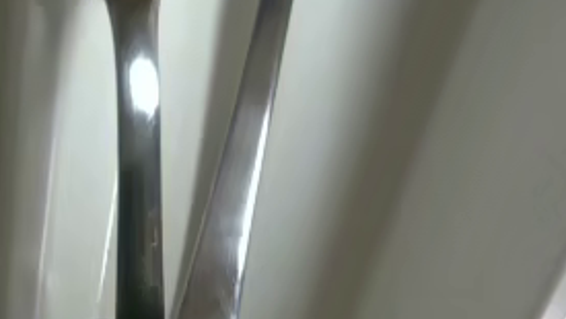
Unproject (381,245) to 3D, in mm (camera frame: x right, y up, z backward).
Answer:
(26, -23, -196)

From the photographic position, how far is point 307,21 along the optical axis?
15.9 cm

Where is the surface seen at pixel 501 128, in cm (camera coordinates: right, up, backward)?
(5.2, 0.8, -17.9)

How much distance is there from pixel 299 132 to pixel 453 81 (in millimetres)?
39

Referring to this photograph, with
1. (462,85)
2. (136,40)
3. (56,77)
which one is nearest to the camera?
(136,40)

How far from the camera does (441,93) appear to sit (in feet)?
0.572

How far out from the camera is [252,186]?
0.180 meters

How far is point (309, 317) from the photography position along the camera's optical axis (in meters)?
0.206

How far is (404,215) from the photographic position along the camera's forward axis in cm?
19.0

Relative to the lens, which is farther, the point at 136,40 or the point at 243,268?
the point at 243,268

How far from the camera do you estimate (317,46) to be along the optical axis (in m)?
0.163

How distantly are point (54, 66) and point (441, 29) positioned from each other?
0.091m

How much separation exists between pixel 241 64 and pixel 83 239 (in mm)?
66

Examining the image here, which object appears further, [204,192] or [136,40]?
[204,192]

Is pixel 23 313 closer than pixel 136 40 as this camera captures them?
No

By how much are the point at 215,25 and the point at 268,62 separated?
16 millimetres

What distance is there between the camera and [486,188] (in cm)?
18.4

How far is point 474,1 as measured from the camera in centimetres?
16.3

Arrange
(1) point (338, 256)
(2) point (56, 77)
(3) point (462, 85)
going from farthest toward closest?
(1) point (338, 256), (3) point (462, 85), (2) point (56, 77)

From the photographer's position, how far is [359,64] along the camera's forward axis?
0.167 metres

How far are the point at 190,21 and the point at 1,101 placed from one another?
0.050m

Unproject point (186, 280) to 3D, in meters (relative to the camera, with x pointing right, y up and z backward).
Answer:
(-0.028, -0.035, -0.193)

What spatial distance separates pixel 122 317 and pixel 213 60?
0.081 meters
